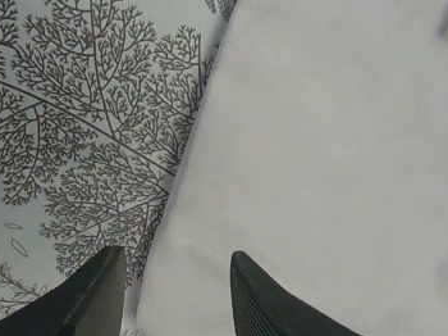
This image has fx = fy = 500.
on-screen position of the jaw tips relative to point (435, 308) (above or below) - above
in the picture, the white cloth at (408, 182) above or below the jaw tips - above
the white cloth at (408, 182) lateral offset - 4in to the right
